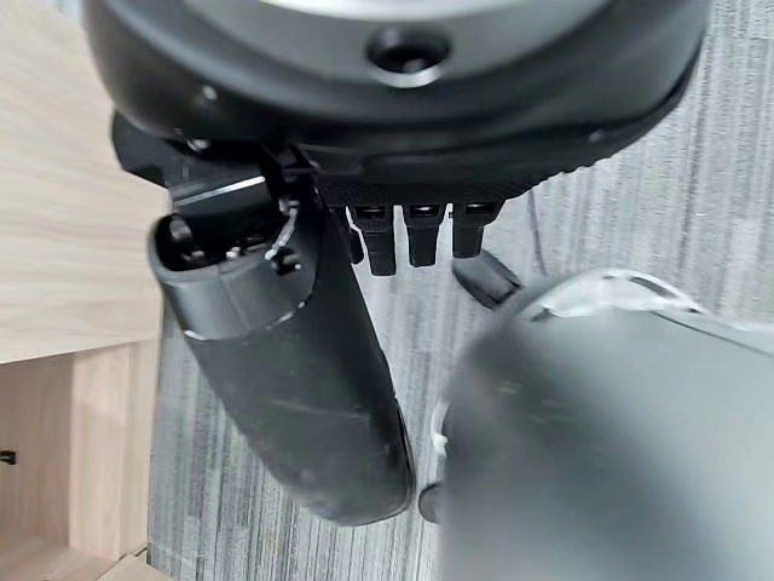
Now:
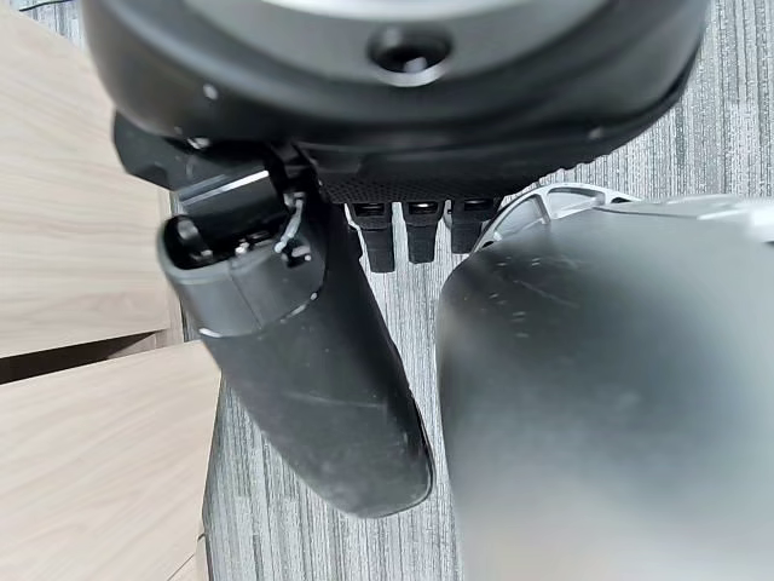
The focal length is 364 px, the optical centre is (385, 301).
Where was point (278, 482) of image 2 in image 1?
[232, 508]
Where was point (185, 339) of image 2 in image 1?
[166, 349]
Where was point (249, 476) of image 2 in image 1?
[203, 497]
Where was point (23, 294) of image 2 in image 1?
[10, 299]
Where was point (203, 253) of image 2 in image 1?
on the gripper
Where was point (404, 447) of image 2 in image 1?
on the gripper
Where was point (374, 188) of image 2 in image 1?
on the gripper
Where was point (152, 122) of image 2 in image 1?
on the gripper
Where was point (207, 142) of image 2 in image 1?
on the gripper
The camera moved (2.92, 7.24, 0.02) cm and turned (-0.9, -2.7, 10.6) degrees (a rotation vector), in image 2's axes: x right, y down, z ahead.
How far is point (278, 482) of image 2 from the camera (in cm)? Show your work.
Match in image 1: (232, 508)
Lens distortion: small
Without the rotation = (232, 508) rotated by (0.9, 2.7, -10.6) degrees = (292, 520)
Disparity in y = 520 - 482 = 38 px
Pixels from centre = 520 - 301 = 219 px
Depth = (focal length * move down - pixels from centre * move ahead) / disparity = (364 * 7.24 - 219 * 0.02) / 38 = (2635.36 - 4.38) / 38 = 2630.98 / 38 = 69.2 cm
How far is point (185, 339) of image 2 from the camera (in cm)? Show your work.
Match in image 1: (166, 349)
Lens distortion: small
Without the rotation = (166, 349) rotated by (0.9, 2.7, -10.6) degrees = (201, 379)
Disparity in y = 379 - 339 = 40 px
Pixels from centre = 379 - 301 = 78 px
Depth = (focal length * move down - pixels from centre * move ahead) / disparity = (364 * 7.24 - 78 * 0.02) / 40 = (2635.36 - 1.56) / 40 = 2633.8 / 40 = 65.8 cm
